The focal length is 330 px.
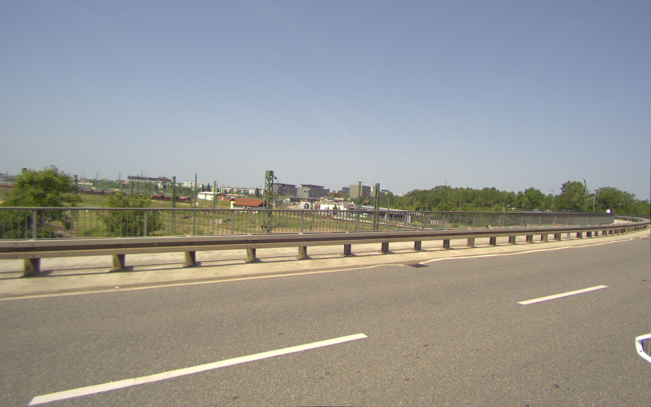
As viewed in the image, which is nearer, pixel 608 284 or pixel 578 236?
pixel 608 284

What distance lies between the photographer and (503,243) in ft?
40.4

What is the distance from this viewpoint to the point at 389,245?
10.4 m

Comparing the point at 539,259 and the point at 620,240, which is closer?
the point at 539,259

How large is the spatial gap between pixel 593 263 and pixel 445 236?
3919 mm

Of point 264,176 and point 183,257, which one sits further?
point 264,176

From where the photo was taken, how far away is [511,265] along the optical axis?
8310mm

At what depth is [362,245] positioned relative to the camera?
1011 centimetres

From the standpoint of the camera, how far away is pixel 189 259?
719 centimetres

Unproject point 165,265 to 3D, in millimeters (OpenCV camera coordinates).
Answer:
(-3369, 1178, 6932)

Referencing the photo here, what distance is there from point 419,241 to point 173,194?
6003 centimetres

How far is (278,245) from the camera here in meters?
9.44

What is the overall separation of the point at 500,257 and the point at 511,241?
355 centimetres

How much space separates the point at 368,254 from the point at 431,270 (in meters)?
1.97

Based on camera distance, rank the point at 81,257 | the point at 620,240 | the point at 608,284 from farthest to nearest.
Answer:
the point at 620,240, the point at 81,257, the point at 608,284

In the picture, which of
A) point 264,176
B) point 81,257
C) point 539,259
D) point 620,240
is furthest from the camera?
point 264,176

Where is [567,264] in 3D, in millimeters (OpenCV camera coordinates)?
(6243, 1471, 8709)

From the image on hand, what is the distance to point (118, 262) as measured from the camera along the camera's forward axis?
21.7 ft

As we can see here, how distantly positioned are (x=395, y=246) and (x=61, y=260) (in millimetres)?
8284

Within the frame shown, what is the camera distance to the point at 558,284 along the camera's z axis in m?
6.42

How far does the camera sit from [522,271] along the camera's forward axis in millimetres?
7692

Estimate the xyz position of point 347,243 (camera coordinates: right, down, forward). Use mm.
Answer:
(523, 974, 9083)

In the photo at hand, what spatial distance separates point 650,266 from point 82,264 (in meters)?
13.4
